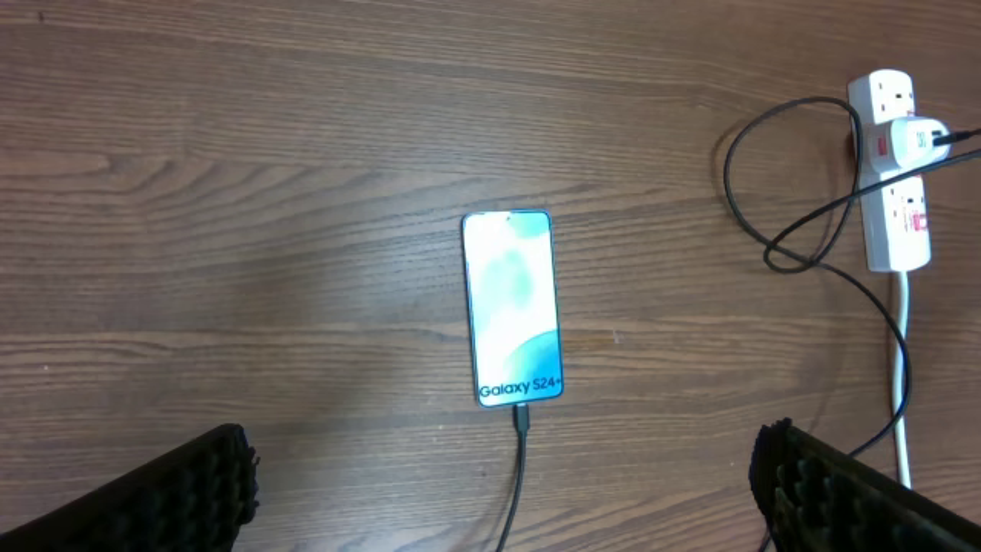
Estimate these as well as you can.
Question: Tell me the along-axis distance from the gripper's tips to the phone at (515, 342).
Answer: Approximately 27.5 centimetres

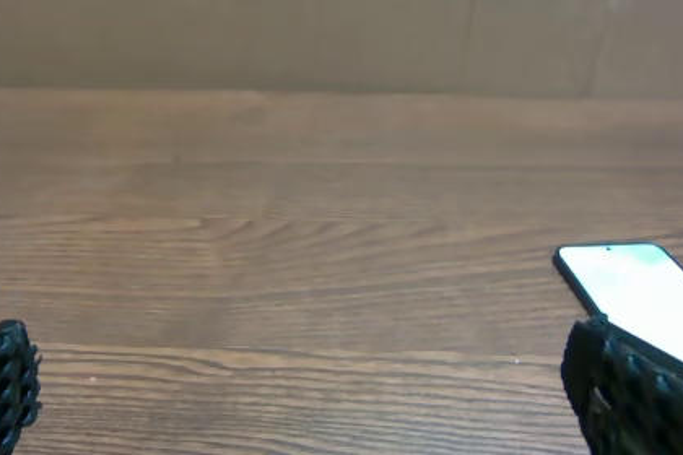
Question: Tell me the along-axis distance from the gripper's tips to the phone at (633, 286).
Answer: Approximately 19.2 centimetres

